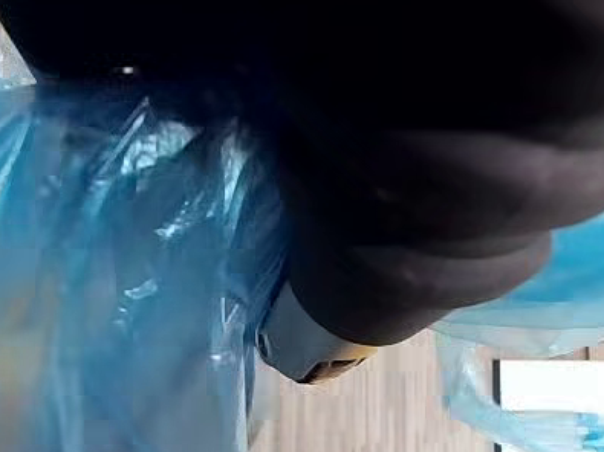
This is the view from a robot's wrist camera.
### the depth at the point at 474,254? No need to be exact.
3 inches

### How far is the point at 457,260 from me, looking through this camera? No need to be exact.
3 inches

### I want to know how far the point at 379,246 is from the point at 545,188. No need to be exact.
1 inch

### distance camera the point at 425,213
No need to be exact.
3 inches

